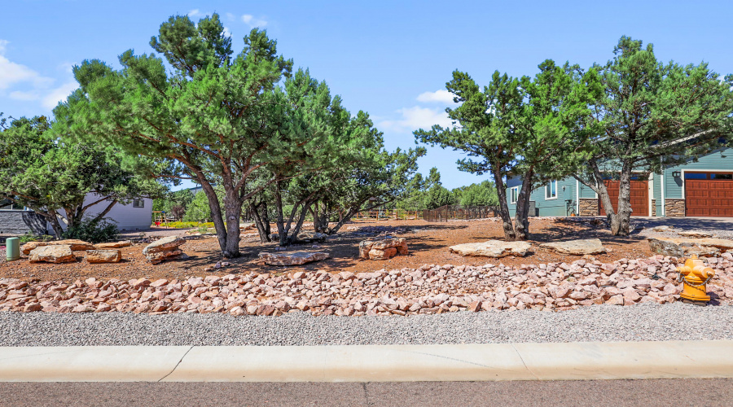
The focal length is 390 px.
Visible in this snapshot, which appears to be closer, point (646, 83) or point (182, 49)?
point (182, 49)

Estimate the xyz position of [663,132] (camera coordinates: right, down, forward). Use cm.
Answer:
(979, -235, 1277)

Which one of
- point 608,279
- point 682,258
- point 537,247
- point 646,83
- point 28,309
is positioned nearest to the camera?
point 28,309

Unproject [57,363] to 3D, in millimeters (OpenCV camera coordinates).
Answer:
(-3476, 1800, 4355)

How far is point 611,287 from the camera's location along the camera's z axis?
6.72 m

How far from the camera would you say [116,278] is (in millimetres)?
8195

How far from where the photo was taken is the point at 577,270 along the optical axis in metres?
8.00

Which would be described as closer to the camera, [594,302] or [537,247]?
[594,302]

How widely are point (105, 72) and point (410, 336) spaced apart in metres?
8.83

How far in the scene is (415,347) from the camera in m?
4.62

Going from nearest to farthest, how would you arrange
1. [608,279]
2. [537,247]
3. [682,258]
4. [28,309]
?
[28,309], [608,279], [682,258], [537,247]

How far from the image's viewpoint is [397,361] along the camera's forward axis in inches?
170

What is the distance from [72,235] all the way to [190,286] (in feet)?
36.4

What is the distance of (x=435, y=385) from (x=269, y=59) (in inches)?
397

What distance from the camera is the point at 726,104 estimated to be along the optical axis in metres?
12.1

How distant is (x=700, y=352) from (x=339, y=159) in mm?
7600

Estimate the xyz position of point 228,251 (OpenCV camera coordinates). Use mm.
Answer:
(-3659, 1263, 10266)

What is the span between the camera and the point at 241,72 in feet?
27.1

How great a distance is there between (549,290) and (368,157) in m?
5.24

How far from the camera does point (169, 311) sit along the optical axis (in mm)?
6172

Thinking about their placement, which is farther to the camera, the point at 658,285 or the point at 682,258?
the point at 682,258

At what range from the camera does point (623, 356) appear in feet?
14.3

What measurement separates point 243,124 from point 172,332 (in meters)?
5.39
